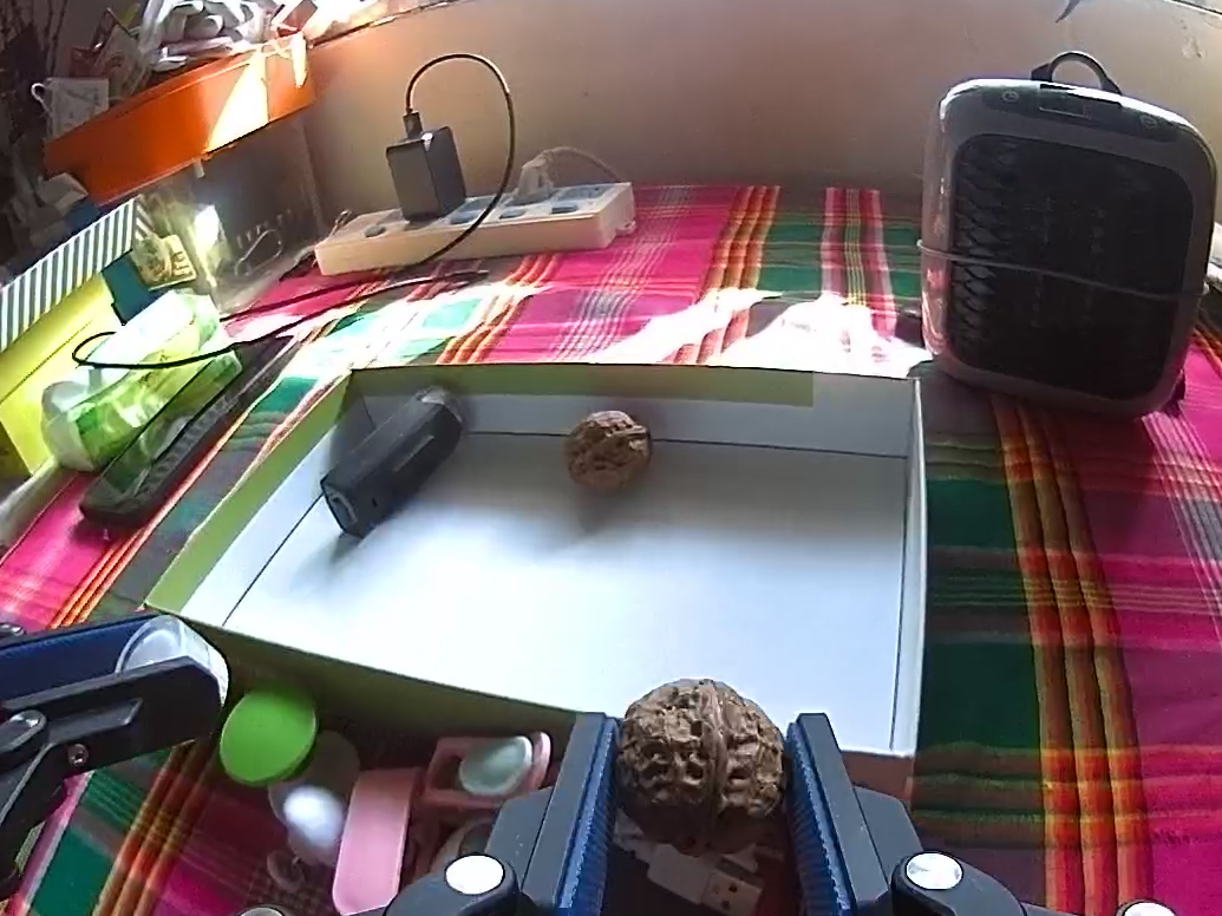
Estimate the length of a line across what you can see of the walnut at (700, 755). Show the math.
Actual size ≈ 2.8 cm
Opposite edges: (700, 680), (700, 851)
Size in the image = 851 - 680 = 171 px
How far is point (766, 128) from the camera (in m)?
0.509
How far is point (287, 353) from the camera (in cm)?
37.7
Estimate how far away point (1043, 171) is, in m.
0.212
